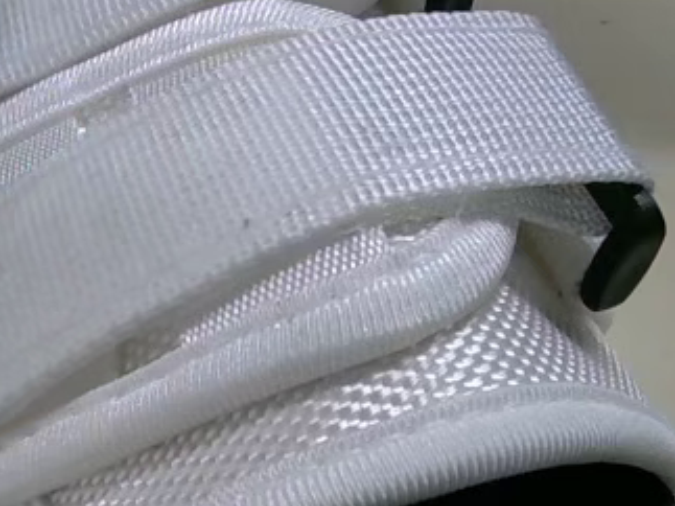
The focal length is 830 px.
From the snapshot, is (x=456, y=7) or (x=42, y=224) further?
(x=456, y=7)

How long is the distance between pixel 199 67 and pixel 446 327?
3.2cm

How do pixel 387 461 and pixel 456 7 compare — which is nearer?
pixel 387 461

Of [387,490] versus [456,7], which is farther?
[456,7]

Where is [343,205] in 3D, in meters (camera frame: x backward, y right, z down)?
(-0.064, 0.000, -0.004)

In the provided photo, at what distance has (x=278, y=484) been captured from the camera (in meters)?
0.059

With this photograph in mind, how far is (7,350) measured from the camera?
2.52 inches

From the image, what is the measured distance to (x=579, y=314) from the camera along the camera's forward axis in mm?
77

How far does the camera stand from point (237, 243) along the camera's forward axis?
0.207ft

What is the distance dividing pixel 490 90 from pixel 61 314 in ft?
0.134

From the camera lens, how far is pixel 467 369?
64 mm

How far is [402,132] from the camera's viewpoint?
0.225 ft

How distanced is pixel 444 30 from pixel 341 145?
0.057 feet

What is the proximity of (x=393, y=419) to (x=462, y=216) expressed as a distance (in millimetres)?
18

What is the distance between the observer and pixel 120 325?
0.062 meters

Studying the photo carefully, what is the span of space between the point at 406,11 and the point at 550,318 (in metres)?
0.041

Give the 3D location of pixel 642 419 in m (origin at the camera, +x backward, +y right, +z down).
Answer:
(-0.070, 0.025, 0.014)

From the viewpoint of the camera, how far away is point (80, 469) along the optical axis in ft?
0.204

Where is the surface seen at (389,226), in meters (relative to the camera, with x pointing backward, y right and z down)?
(-0.067, 0.004, -0.002)

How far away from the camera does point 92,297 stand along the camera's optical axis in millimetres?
64
